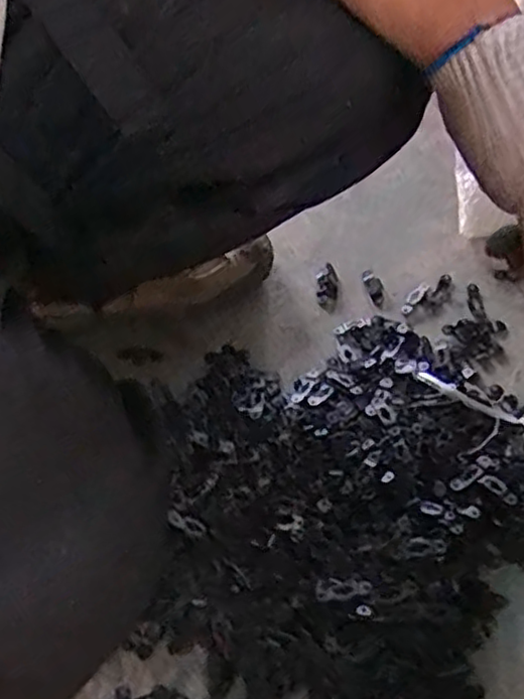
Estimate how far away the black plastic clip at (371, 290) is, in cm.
75.5
